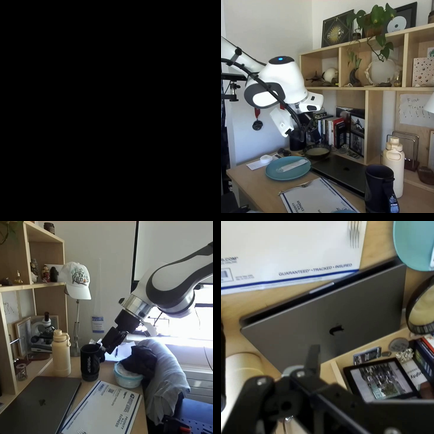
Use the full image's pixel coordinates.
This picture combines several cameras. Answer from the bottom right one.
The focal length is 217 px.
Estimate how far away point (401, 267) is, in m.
0.47
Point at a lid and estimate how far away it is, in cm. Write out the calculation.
Location: (327, 315)
Edge pixels: (258, 349), (403, 291)
Size in pixels = sqrt((403 - 258)^2 + (349 - 291)^2) = 156 px
Physical size ≈ 36.8 cm
Distance = focal length * physical size / size in pixels = 217 * 36.8 / 156 = 51.2 cm
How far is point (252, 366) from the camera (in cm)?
48.3
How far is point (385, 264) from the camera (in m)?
0.46
